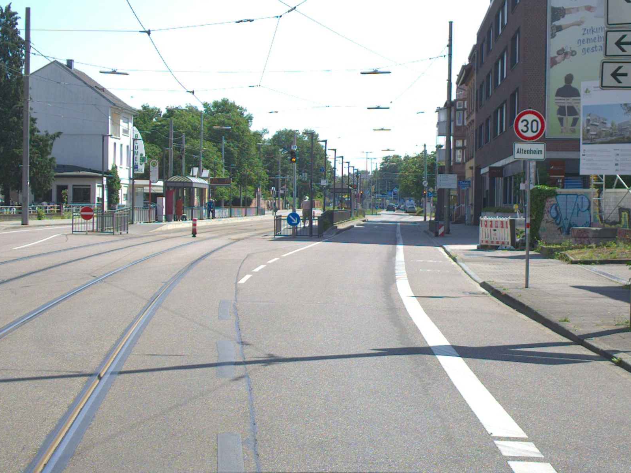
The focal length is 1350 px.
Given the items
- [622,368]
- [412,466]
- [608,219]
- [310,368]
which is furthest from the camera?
[608,219]

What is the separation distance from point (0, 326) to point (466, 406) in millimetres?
7265

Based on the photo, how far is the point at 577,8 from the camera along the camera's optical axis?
206 ft

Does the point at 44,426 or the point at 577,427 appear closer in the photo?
the point at 44,426

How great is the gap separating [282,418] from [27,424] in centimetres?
180

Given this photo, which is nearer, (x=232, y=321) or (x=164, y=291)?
(x=232, y=321)

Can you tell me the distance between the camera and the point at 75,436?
8.94 metres

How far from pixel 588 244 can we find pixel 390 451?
111 ft

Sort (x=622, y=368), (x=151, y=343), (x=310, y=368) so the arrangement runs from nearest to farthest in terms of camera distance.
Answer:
1. (x=310, y=368)
2. (x=622, y=368)
3. (x=151, y=343)

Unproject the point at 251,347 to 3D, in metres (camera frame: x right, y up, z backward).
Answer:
(-0.68, -1.17, -14.31)

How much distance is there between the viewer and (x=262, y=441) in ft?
28.6

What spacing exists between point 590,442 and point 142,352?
18.7 ft

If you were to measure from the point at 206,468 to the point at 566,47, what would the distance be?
57444mm

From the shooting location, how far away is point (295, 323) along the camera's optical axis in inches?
672

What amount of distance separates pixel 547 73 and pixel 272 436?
184 feet

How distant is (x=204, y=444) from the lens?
847 cm

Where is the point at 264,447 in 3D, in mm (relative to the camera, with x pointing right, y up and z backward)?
(-318, -1288, -8313)

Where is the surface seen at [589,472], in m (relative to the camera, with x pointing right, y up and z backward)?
(1.64, -1.41, -8.09)

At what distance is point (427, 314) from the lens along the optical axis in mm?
19594

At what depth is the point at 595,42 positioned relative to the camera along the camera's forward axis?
2471 inches

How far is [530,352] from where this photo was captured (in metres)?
14.8

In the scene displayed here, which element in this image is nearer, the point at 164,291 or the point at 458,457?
the point at 458,457

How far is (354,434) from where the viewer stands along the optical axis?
29.6ft
